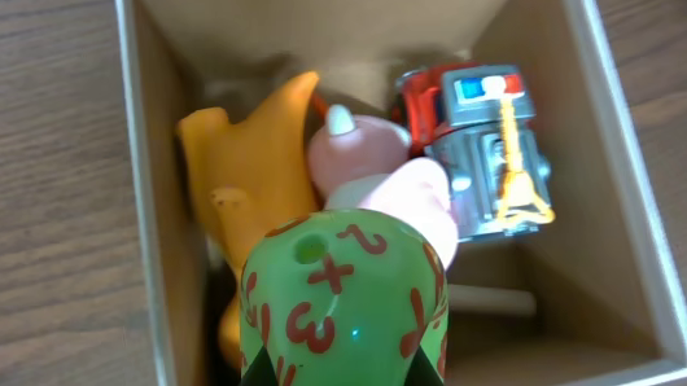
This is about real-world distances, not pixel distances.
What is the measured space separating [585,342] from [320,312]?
19.0 cm

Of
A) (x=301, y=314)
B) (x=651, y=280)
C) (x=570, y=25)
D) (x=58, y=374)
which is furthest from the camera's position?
(x=58, y=374)

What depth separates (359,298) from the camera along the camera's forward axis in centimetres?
7.3

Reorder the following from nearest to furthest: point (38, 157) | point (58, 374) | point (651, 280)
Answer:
point (651, 280) < point (58, 374) < point (38, 157)

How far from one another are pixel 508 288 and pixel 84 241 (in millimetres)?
247

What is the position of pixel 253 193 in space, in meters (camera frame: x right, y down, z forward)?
(-0.040, 0.000, 0.187)

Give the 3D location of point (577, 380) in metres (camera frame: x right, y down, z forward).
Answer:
(0.088, 0.071, 0.158)

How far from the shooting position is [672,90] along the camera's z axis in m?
0.294

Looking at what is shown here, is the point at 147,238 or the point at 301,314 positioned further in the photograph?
the point at 147,238

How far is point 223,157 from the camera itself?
0.627 ft

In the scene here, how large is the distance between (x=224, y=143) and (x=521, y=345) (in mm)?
191

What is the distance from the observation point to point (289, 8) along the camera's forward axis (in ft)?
0.674

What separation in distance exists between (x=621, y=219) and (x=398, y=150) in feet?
0.328

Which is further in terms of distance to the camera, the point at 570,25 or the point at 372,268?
the point at 570,25

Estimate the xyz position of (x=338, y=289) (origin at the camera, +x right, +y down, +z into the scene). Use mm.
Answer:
(-1, 17, 74)

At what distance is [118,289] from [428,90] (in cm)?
20.0

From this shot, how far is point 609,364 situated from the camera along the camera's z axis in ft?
0.550

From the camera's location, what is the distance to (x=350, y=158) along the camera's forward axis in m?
0.204

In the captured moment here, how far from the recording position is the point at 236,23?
0.207 m

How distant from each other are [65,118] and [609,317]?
30.5cm

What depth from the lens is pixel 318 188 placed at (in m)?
0.206

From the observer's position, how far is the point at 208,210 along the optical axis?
18.8 centimetres

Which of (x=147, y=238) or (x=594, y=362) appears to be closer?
(x=147, y=238)
